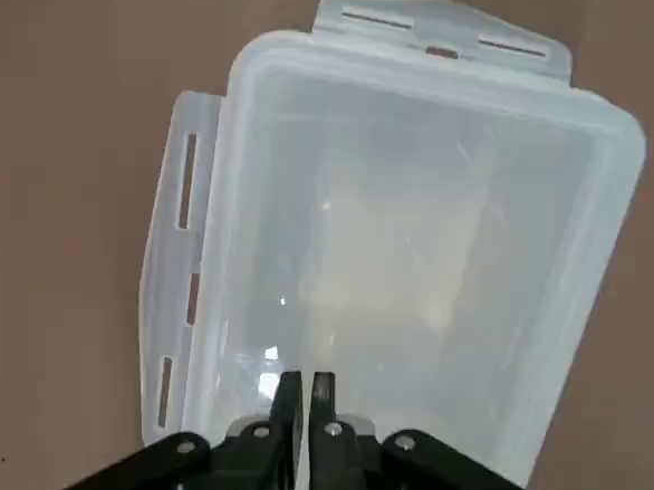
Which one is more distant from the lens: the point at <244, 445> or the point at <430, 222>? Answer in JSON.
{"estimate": "point at <430, 222>"}
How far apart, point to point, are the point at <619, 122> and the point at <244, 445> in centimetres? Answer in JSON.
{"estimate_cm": 16.7}
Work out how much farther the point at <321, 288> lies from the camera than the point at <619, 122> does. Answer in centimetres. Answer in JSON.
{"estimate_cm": 14.0}
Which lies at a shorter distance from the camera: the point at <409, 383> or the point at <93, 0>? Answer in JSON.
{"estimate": "point at <93, 0>"}
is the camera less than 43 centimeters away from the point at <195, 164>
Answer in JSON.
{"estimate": true}
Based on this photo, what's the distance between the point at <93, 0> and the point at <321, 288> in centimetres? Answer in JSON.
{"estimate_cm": 22.7}
